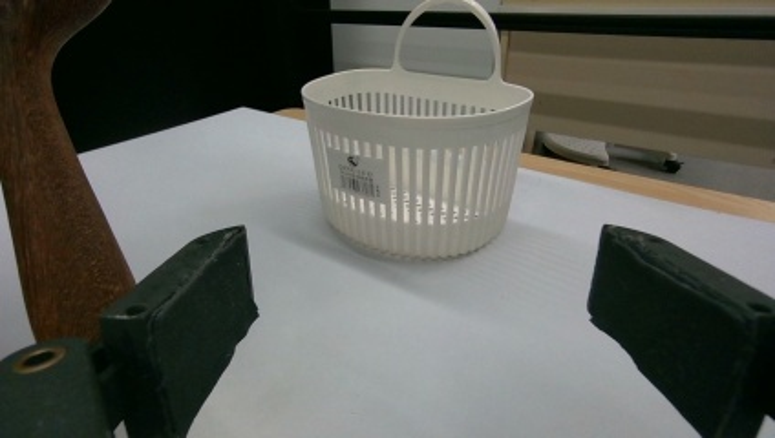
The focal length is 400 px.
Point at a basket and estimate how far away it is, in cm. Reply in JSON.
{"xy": [419, 165], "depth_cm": 23.6}
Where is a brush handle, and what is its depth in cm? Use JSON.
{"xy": [52, 199], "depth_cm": 11.9}
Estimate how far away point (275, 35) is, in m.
1.240
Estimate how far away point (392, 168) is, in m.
0.237
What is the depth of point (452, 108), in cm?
31.0
